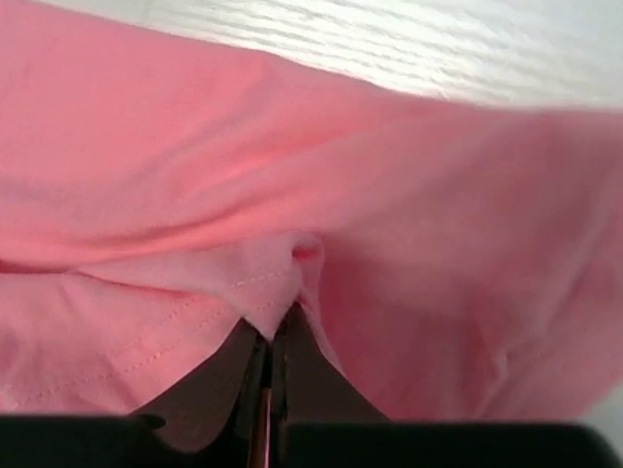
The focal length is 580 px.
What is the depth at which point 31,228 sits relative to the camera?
193 millimetres

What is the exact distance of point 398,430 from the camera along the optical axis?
3.3 cm

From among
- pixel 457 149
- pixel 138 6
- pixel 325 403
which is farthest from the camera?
pixel 138 6

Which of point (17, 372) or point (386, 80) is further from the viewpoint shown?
point (17, 372)

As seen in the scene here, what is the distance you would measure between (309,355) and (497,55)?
0.345 ft

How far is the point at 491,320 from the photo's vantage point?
6.36 inches

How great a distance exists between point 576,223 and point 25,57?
0.18 metres

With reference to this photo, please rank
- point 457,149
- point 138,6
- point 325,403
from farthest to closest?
point 138,6 > point 457,149 > point 325,403

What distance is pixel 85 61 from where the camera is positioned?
0.19m

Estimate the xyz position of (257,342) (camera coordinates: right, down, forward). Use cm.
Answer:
(-1.0, 2.1, 11.0)

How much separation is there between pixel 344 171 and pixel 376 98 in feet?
0.07

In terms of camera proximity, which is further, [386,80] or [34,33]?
[34,33]

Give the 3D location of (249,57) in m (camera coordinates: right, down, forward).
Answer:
(-0.018, -0.053, 0.175)

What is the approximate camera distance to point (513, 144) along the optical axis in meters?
0.16

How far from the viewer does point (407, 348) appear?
0.17m

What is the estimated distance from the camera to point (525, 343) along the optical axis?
161mm

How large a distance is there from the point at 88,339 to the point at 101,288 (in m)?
0.02

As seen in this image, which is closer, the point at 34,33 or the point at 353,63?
the point at 353,63

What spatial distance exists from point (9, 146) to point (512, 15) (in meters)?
0.16

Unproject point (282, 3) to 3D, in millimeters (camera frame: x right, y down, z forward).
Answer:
(-9, -68, 172)

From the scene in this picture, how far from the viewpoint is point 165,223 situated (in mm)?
181

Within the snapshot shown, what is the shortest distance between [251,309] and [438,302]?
59mm

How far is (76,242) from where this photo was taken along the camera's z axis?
7.48 inches
